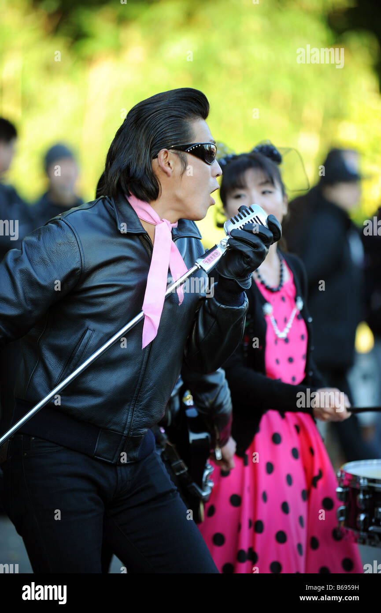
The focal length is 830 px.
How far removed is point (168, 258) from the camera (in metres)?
2.23

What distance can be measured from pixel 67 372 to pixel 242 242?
1.92 ft

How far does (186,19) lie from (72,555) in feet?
41.7

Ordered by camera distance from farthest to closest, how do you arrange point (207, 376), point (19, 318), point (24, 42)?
1. point (24, 42)
2. point (207, 376)
3. point (19, 318)

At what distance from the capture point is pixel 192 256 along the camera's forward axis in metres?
2.47

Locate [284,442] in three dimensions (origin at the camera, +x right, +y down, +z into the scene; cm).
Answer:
(36, 52, 318)

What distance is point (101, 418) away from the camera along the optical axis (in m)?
2.16

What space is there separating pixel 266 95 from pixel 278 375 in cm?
1037

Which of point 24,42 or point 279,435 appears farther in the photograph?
point 24,42

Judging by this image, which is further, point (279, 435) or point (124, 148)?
point (279, 435)

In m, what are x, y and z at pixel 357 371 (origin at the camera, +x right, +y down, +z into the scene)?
(1.38, 0.53, 6.82)

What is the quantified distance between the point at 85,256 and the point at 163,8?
12.3 m

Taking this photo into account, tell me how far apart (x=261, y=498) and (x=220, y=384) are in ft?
1.75

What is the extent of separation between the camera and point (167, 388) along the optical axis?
2.30 meters

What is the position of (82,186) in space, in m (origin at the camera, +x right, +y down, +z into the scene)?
(-1.66, -1.84, 12.74)

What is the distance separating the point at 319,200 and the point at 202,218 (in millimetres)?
2914

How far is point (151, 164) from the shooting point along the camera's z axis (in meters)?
2.30

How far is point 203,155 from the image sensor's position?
2.31 meters

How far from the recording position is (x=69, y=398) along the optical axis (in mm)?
2141

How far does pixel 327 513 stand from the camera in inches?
124

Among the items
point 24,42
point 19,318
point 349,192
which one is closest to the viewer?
point 19,318

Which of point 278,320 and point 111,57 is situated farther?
point 111,57

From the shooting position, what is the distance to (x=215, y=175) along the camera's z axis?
2367mm
